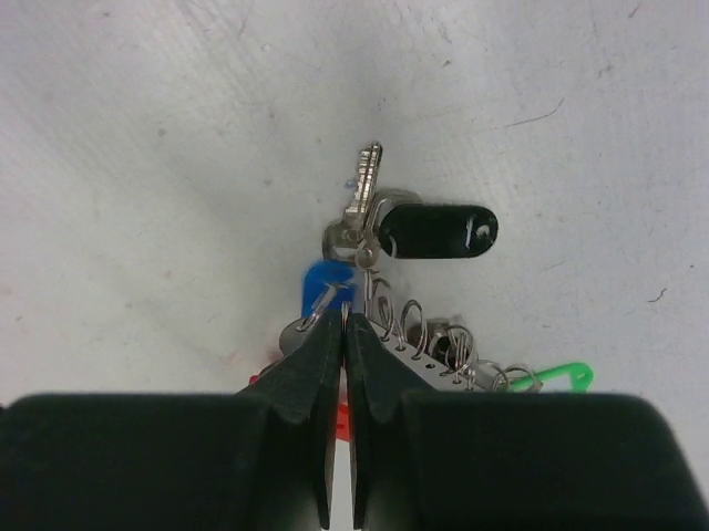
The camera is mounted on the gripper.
est. distance the keys at (410, 321) to the black-capped key at (434, 230) = 2.1 in.
nearer the camera, the green cap at (554, 378) or point (182, 236) = Point (182, 236).
farther from camera (the blue cap at (324, 281) vs point (571, 419)) = The blue cap at (324, 281).
the keys at (410, 321) observed depth = 8.0 in.
the black-capped key at (434, 230) depth from viewpoint = 6.6 in.
straight-line distance the green cap at (554, 378) to the blue cap at (324, 281) = 5.5 in.
